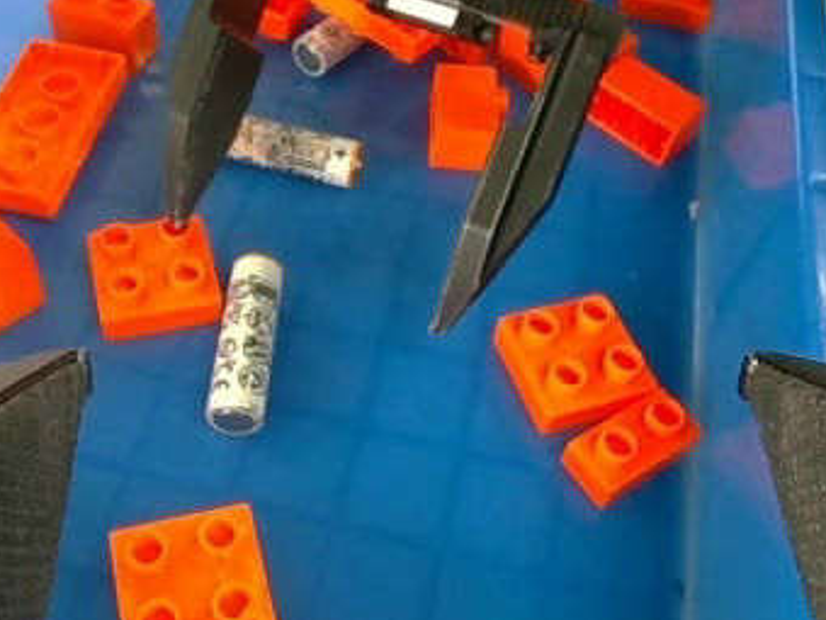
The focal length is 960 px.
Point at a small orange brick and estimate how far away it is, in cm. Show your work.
Position in the image: (151, 273)
Edge pixels: (95, 286), (215, 267)
Apparent size = √((215 − 95)² + (286 − 267)²) = 121 px
Physical size ≈ 3.1 cm
Depth = focal length × physical size / apparent size = 960 × 3.1 / 121 = 24.6 cm
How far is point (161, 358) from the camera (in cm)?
23.7
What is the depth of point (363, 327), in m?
0.245
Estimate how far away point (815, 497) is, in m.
0.087
